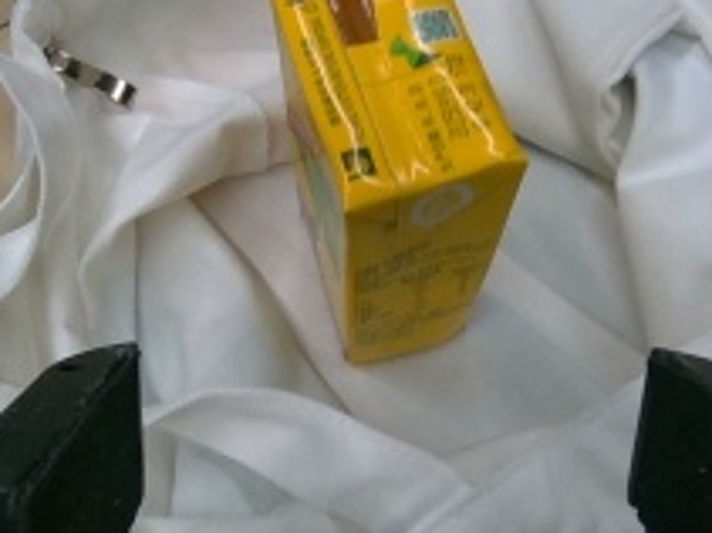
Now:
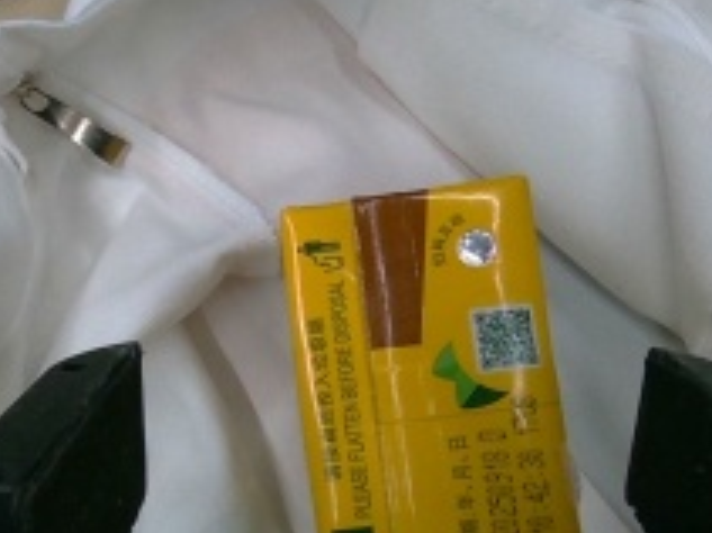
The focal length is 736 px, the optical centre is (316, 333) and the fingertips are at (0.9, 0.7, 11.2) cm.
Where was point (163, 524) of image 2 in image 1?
[205, 343]
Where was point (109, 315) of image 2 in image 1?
[140, 185]
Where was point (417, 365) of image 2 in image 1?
[379, 51]
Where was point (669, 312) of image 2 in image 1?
[576, 137]
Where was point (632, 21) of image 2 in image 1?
out of view
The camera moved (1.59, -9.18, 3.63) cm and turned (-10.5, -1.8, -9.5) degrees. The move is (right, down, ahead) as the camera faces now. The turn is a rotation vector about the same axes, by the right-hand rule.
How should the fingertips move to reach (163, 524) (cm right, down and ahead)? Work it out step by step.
In image 1: (205, 343)
Lens distortion: small
With the camera's turn undone = (205, 343) rotated by (10.5, 1.8, 9.5) degrees = (238, 191)
Disparity in y = 191 − 524 = -333 px
Pixels from centre = 191 − 333 = -142 px
Depth = (focal length × move down − pixels from centre × move ahead) ÷ disparity = (736 × (-9.18) − (-142) × 3.63) ÷ (-333) = (-6756.48 − (-515.46)) ÷ (-333) = -6241.02 ÷ (-333) = 18.7 cm
Right of the camera = (x − centre x) × depth ÷ focal length = (163 − 316) × 18.7 ÷ 736 = -3.9 cm
Down from the camera = (y − centre y) × depth ÷ focal length = (524 − 333) × 18.7 ÷ 736 = 4.9 cm
From the fingertips = (right, down, depth) − fingertips = (-3.9, 4.9, 18.7) − (0.9, 0.7, 11.2) = (-4.8, 4.2, 7.5) cm
Between the fingers? no
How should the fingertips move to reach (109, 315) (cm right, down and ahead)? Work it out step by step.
In image 1: (140, 185)
Lens distortion: small
With the camera's turn undone = (140, 185) rotated by (10.5, 1.8, 9.5) degrees = (194, 12)
Disparity in y = 12 − 315 = -303 px
Pixels from centre = 12 − 333 = -321 px
Depth = (focal length × move down − pixels from centre × move ahead) ÷ disparity = (736 × (-9.18) − (-321) × 3.63) ÷ (-303) = (-6756.48 − (-1165.23)) ÷ (-303) = -5591.25 ÷ (-303) = 18.5 cm
Right of the camera = (x − centre x) × depth ÷ focal length = (109 − 316) × 18.5 ÷ 736 = -5.2 cm
Down from the camera = (y − centre y) × depth ÷ focal length = (315 − 333) × 18.5 ÷ 736 = -0.5 cm
From the fingertips = (right, down, depth) − fingertips = (-5.2, -0.5, 18.5) − (0.9, 0.7, 11.2) = (-6.1, -1.2, 7.3) cm
Between the fingers? no
